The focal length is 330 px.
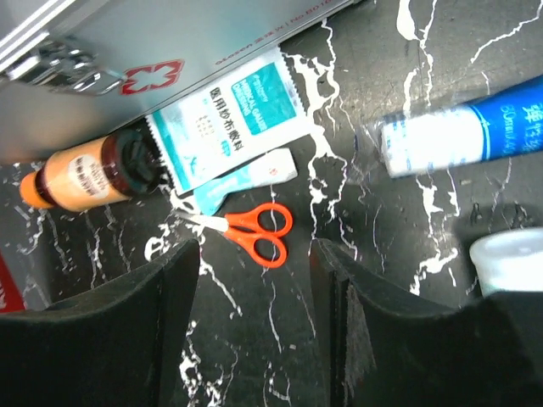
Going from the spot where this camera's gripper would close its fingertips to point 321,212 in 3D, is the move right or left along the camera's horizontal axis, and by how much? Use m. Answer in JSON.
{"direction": "right", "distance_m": 0.040}

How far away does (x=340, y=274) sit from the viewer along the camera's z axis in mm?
99

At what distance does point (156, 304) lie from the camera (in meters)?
0.087

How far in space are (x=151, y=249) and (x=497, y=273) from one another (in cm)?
22.5

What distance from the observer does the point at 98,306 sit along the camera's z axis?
7.3 cm

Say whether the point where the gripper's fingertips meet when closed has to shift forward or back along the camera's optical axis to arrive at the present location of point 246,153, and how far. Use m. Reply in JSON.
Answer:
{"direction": "forward", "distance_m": 0.067}

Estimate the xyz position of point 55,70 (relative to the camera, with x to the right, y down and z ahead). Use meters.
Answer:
(-0.079, -0.050, 0.121)

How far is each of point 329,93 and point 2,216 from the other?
0.308m

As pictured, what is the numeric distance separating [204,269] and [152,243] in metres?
0.046

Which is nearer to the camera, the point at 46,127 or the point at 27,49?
the point at 27,49

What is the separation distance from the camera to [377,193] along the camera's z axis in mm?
199

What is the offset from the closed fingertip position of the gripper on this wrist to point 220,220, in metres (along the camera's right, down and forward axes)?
(-0.028, -0.007, 0.083)

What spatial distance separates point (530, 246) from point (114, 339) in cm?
18.4

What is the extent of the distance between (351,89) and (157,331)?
16.4 centimetres

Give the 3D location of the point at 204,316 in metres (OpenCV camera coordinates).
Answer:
(-0.051, 0.084, 0.255)

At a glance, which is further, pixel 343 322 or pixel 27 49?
pixel 27 49

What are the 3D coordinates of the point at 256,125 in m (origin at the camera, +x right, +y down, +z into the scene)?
(-0.010, -0.052, 0.211)

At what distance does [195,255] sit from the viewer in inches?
5.44

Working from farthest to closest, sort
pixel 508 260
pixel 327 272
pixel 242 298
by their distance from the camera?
1. pixel 242 298
2. pixel 508 260
3. pixel 327 272

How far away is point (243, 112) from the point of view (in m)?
0.212

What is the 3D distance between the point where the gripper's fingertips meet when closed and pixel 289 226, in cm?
7.1

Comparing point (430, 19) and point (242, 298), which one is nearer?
point (430, 19)

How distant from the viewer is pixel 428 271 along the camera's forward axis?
0.199 metres

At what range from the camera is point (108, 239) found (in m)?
0.269

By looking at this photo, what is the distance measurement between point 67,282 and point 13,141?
153 mm

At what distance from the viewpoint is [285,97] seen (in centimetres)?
20.3

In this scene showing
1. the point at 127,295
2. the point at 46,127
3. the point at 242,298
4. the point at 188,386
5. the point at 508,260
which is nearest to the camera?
the point at 127,295
